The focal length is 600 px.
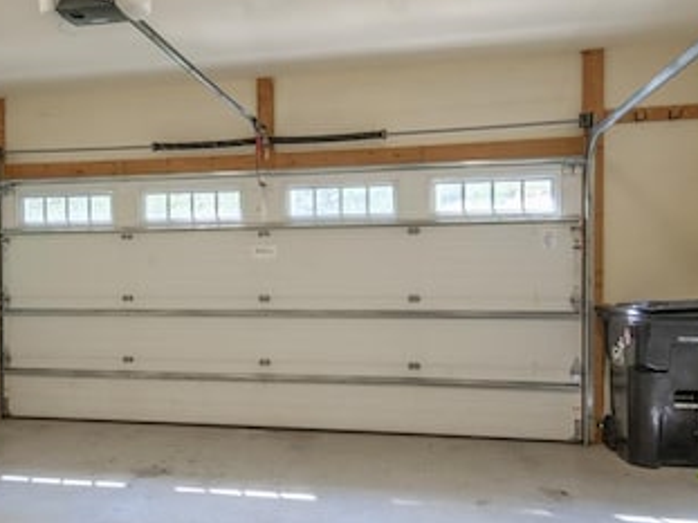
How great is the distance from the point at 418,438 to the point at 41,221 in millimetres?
3668

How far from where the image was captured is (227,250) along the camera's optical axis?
487cm

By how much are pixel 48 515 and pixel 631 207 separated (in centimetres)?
429

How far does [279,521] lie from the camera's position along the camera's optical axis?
2.97 m

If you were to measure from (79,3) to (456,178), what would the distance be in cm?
317

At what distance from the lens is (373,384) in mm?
4732

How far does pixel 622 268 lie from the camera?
4.60 m

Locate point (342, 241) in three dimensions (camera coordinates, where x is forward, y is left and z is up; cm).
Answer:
(478, 8, 16)

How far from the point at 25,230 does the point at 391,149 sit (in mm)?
3224

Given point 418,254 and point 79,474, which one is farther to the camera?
point 418,254

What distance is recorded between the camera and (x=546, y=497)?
3.42m

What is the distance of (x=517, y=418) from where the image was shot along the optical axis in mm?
4607

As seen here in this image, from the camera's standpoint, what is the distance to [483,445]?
4442 millimetres

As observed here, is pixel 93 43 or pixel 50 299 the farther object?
pixel 50 299

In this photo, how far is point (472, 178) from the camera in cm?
469

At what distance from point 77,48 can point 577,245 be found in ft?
12.7

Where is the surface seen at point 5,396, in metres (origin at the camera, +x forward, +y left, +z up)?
(5.01, 3.05, -1.19)

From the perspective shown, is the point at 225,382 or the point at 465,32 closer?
the point at 465,32

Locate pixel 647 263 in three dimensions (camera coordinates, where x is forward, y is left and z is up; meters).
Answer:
(4.58, -2.11, -0.02)

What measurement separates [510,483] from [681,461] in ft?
3.77

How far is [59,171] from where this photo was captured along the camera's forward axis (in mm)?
5022
